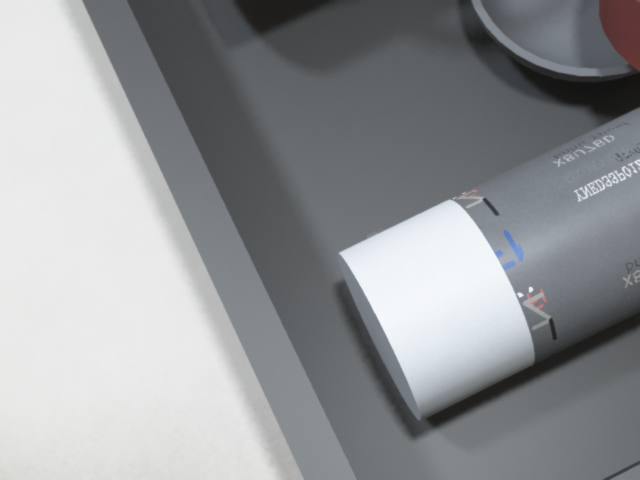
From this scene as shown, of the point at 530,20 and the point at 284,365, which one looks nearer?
the point at 284,365

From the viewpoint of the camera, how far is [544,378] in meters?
0.353

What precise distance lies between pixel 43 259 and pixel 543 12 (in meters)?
0.212

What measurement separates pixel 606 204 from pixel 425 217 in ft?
0.181

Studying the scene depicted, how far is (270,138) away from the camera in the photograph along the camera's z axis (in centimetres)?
38.8

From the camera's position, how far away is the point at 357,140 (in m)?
0.385

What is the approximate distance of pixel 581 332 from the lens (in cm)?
31.8

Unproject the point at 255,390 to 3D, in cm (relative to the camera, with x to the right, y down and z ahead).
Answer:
(-2.3, 5.3, 36.2)

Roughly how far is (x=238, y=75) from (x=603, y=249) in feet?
0.533

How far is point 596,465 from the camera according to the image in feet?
1.124

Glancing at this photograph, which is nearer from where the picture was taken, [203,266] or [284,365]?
[284,365]

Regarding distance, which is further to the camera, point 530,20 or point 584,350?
point 530,20

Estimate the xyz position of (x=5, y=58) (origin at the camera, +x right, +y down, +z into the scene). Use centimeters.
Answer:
(-12.6, -7.3, 41.1)

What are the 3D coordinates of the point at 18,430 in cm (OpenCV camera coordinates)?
(-10.8, 6.8, 36.4)

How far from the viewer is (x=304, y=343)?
14.28 inches

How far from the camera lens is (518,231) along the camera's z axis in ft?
1.007

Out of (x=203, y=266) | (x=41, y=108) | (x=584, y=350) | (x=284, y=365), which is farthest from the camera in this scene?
(x=41, y=108)

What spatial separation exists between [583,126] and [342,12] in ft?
0.339

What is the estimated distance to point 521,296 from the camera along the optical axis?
11.98 inches

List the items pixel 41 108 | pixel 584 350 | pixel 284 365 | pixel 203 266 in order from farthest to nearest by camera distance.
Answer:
pixel 41 108
pixel 203 266
pixel 584 350
pixel 284 365

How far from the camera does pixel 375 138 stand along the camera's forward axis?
15.14 inches

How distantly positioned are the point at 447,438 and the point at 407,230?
0.078m

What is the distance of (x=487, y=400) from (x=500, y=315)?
5.8 cm
